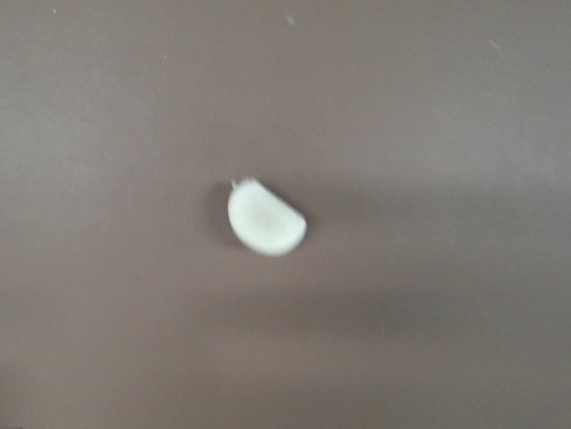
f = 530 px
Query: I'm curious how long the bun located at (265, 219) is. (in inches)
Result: 2.6in
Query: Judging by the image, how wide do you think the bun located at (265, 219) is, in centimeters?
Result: 4.5cm
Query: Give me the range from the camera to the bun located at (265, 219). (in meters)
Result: 0.406m
